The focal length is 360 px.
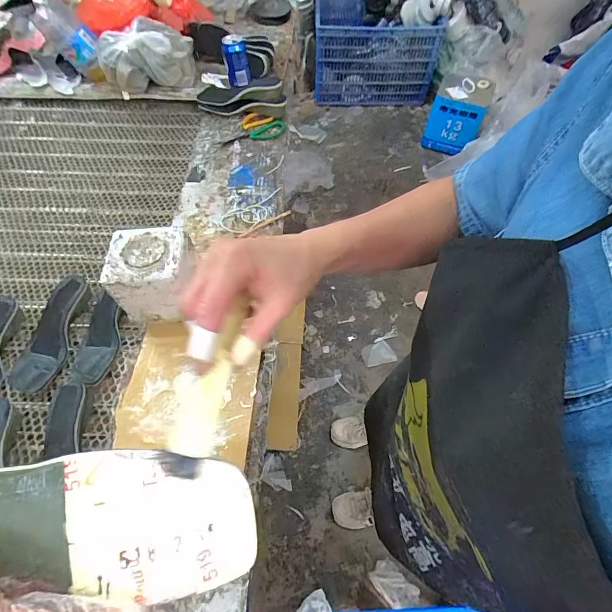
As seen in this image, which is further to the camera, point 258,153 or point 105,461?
point 258,153

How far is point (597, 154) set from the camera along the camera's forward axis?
17.9 cm

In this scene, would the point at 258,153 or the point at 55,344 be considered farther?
the point at 258,153

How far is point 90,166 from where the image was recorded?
92.5cm

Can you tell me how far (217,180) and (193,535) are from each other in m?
0.81

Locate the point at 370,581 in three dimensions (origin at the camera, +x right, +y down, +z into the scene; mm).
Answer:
(191, 813, 1064)

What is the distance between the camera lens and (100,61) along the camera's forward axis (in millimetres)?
966

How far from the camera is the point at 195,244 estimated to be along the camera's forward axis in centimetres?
76.8

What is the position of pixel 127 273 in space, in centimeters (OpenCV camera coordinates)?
(-25.4, -4.6, 51.3)

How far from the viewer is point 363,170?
1.99 meters

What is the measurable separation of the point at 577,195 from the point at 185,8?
116.3 centimetres

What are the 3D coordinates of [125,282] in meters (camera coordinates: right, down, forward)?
(-0.258, -0.034, 0.513)

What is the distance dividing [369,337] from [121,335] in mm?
998

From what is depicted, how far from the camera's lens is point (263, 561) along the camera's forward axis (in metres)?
1.07

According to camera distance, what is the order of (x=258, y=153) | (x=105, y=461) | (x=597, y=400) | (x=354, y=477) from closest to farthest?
(x=597, y=400), (x=105, y=461), (x=258, y=153), (x=354, y=477)

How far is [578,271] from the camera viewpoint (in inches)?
7.41

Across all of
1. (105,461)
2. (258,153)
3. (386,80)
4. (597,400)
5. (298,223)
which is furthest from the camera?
(386,80)

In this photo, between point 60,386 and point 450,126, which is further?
point 450,126

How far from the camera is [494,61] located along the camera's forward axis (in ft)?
6.21

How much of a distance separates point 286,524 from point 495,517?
1.13m

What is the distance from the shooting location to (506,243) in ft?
0.72

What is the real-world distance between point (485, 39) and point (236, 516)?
236.4 cm

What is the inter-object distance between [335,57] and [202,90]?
132.4 cm
